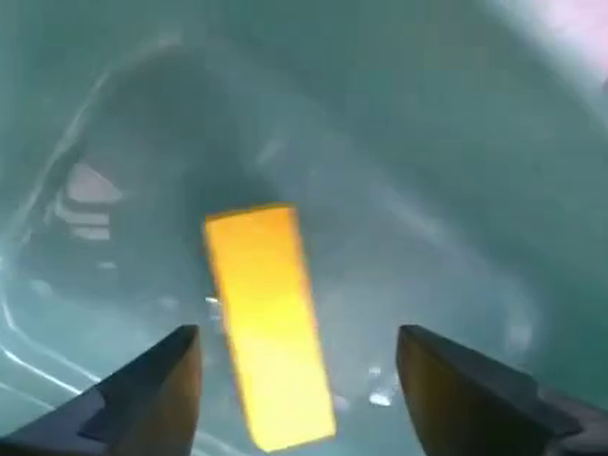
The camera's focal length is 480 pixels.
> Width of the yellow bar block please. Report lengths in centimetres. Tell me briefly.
Width-wise, the yellow bar block comes in at 2.7 cm.
